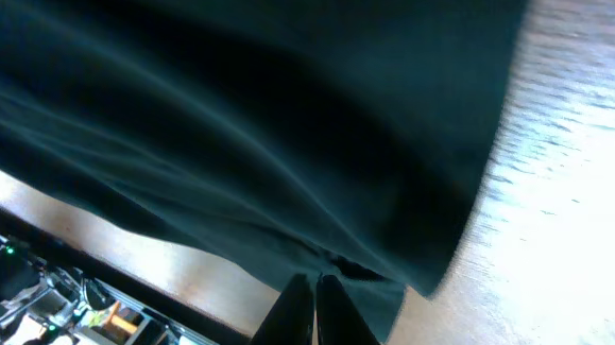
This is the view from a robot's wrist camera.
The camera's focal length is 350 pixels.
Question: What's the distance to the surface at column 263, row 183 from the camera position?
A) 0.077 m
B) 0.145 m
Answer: B) 0.145 m

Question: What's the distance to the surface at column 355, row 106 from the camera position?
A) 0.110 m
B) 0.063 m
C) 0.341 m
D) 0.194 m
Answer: A) 0.110 m

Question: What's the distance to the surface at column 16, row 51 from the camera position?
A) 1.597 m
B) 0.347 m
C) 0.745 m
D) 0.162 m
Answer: D) 0.162 m

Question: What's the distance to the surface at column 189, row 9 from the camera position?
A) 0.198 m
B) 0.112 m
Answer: B) 0.112 m

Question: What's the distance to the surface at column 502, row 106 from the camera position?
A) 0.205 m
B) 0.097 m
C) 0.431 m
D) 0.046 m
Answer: B) 0.097 m

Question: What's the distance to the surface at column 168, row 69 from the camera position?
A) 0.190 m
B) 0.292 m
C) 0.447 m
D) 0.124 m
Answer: D) 0.124 m

